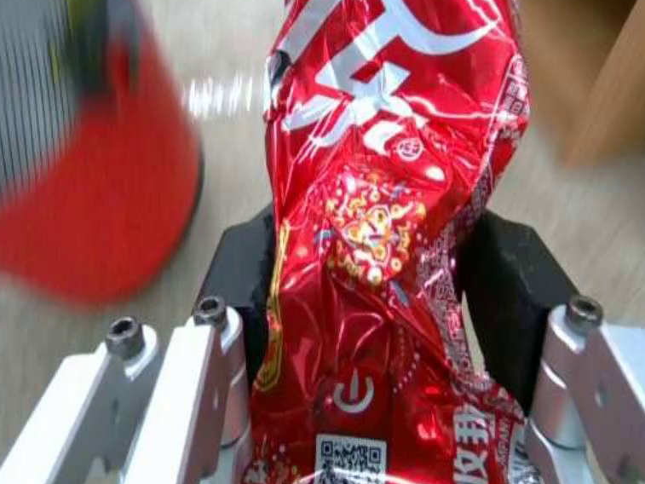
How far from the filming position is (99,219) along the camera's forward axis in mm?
295

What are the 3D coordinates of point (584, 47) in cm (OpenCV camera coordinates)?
(38.8, -21.6, 59.3)

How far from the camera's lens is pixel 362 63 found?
0.097 m

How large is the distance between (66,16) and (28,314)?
266mm

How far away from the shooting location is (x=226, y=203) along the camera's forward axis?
49.1 cm

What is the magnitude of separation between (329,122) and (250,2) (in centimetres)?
68.7

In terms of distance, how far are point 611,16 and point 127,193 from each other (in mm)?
740

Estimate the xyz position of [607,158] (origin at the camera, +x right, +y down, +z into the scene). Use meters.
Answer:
(0.397, -0.087, 0.559)

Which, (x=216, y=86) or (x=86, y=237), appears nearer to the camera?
(x=86, y=237)

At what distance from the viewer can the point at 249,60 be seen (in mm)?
629

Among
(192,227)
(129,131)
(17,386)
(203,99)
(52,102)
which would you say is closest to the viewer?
(52,102)

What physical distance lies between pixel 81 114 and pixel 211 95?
0.348 meters

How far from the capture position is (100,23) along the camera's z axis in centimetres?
24.6

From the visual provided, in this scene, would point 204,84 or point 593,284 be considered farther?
point 204,84

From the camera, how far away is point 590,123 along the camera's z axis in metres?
0.494

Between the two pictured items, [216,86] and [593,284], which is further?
[216,86]

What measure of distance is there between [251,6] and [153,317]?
46.5 cm

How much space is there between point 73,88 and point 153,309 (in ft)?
0.704

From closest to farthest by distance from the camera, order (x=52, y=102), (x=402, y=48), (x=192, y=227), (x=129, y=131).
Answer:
(x=402, y=48), (x=52, y=102), (x=129, y=131), (x=192, y=227)

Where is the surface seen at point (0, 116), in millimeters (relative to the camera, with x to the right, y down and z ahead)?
(-165, -48, 215)

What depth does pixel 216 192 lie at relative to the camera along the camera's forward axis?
0.498 meters

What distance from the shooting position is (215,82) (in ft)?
1.963

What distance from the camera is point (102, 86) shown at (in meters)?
0.258
